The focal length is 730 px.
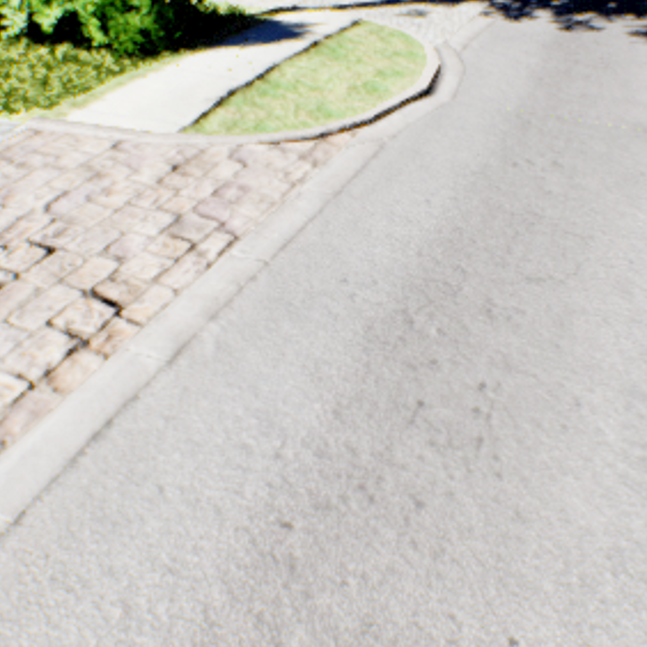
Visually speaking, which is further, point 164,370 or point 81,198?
point 81,198

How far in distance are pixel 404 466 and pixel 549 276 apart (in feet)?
7.82

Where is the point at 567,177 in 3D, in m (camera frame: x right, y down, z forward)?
(2.50, -1.50, 7.22)

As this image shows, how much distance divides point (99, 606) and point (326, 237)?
3.49 m

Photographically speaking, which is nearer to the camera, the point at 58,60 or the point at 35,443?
the point at 35,443

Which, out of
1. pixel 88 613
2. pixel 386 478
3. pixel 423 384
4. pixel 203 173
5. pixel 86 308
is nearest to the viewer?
pixel 88 613

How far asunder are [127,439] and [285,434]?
901 mm

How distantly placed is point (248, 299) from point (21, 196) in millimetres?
2676

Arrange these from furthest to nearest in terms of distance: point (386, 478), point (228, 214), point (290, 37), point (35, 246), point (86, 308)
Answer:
point (290, 37) → point (228, 214) → point (35, 246) → point (86, 308) → point (386, 478)

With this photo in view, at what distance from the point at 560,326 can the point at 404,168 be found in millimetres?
2808

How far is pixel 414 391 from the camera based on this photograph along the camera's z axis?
4686mm

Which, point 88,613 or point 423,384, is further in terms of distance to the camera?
point 423,384

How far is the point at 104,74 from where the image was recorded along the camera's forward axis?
369 inches

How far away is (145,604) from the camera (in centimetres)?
357

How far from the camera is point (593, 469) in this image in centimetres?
417

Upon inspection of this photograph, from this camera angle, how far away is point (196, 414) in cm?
454

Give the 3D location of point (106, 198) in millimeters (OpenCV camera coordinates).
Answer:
(-1930, -1153, 6686)

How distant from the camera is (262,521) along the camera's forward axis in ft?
12.9

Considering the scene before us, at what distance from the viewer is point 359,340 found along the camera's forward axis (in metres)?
5.09

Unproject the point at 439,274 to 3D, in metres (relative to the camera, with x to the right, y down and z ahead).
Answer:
(0.93, -0.41, 5.78)

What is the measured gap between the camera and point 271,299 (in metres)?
5.48

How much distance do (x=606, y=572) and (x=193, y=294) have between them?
3334 millimetres

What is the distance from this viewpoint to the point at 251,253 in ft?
19.6
